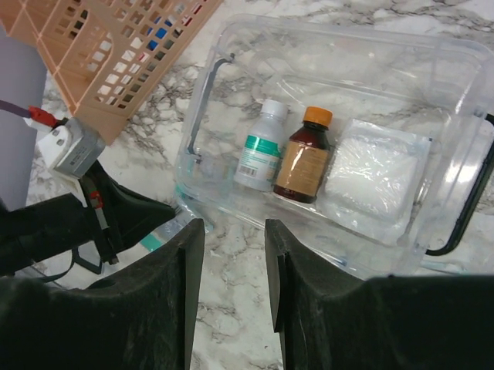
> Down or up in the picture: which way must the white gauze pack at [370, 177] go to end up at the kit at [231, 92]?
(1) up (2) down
1
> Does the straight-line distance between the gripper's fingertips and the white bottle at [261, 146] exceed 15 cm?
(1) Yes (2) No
1
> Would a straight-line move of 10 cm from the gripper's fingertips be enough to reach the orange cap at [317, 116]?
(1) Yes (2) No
2
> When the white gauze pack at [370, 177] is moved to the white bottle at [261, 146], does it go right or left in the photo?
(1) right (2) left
2
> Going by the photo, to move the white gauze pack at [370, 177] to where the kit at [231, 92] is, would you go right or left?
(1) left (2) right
1
